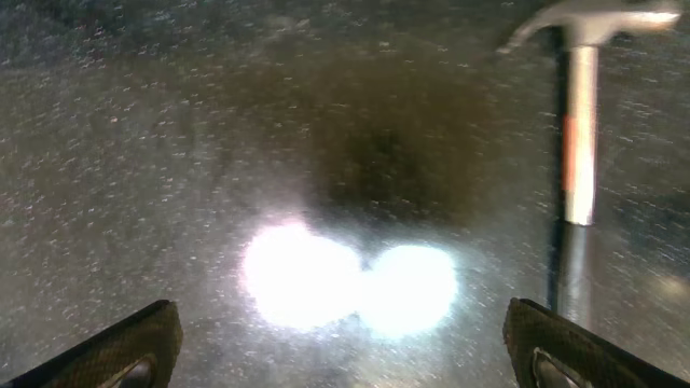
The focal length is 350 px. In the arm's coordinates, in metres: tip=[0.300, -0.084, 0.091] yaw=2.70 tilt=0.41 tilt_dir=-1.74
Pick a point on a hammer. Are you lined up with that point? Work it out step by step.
Hammer: at (579, 140)
Where the gripper would land: (364, 239)
Gap right in the picture: about 0.101 m
Gap up in the picture: about 0.053 m
Picture right, in the arm's axes = (cos(yaw), sin(yaw)) = (cos(2.70), sin(2.70)) = (-0.904, 0.427)
Picture up, in the arm's axes = (-sin(yaw), cos(yaw)) = (-0.427, -0.904)
Move = gap right * picture right + gap up * picture up = 0.101 * (-0.904, 0.427) + 0.053 * (-0.427, -0.904) = (-0.114, -0.005) m
Target = tip + move = (0.300, -0.084) + (-0.114, -0.005) = (0.186, -0.089) m
Length of the move = sqrt((-0.114)^2 + (-0.005)^2) = 0.114 m
Lined up (within 0.02 m)? 0.114 >= 0.02, so no
